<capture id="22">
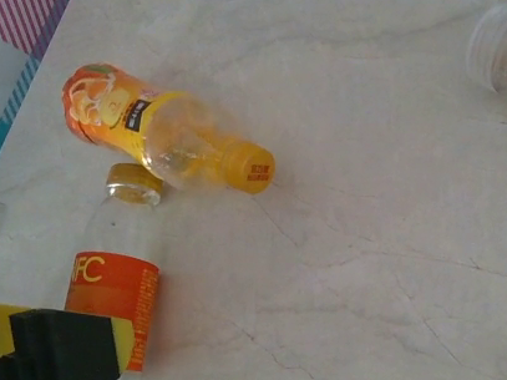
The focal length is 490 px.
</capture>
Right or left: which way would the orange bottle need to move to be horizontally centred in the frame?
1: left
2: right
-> 2
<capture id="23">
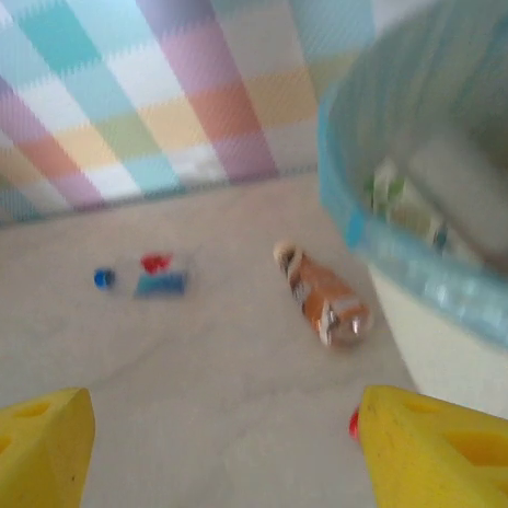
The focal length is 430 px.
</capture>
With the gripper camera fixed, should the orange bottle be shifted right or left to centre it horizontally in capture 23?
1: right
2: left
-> 2
